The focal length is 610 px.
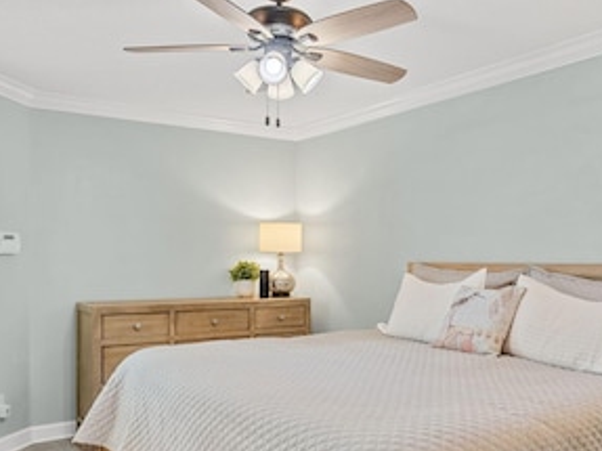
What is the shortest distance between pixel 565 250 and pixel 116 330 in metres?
2.89

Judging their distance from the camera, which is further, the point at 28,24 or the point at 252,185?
the point at 252,185

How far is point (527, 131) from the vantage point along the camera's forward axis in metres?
3.45

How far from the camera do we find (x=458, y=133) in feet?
12.8

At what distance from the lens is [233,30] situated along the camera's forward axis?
300 cm

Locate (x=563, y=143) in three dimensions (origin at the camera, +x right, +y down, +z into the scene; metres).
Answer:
(1.42, -0.44, 3.25)

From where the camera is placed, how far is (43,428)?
4.16 metres

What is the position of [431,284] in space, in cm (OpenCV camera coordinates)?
(78, 36, 357)

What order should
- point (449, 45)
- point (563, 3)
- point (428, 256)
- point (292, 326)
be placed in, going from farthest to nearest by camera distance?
point (292, 326) > point (428, 256) > point (449, 45) > point (563, 3)

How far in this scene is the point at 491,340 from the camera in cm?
286

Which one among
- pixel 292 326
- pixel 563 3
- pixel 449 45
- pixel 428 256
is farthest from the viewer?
pixel 292 326

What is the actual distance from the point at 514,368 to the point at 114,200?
3169 millimetres

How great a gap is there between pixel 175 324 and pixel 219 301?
0.42 m

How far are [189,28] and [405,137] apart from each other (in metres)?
1.85

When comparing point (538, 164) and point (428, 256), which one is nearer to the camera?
point (538, 164)

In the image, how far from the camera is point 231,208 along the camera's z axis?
5.14 metres

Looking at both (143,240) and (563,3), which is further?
(143,240)

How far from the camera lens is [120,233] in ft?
15.1

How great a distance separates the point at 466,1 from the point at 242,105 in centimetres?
225

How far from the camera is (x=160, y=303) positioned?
4.36 m

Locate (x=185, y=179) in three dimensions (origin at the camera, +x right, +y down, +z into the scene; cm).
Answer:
(-90, -35, 490)

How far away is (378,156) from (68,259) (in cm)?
235

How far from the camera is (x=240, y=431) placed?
185 centimetres
